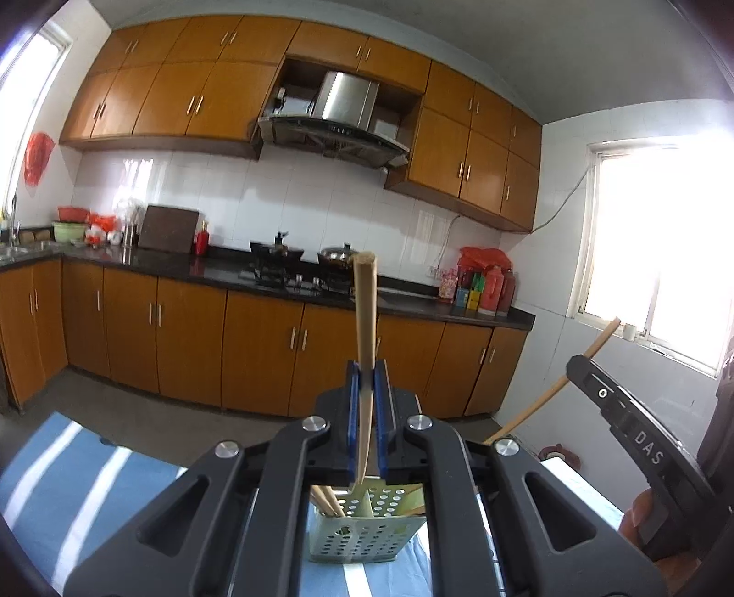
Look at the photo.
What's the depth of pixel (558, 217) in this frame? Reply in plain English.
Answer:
Depth: 1.60 m.
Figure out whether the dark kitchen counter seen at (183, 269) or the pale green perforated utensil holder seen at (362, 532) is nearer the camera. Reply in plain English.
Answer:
The closer one is the pale green perforated utensil holder.
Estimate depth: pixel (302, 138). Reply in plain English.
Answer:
That's 1.42 m.
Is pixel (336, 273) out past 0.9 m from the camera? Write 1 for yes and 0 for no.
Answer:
1
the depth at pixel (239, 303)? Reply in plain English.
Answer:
Roughly 1.22 m.
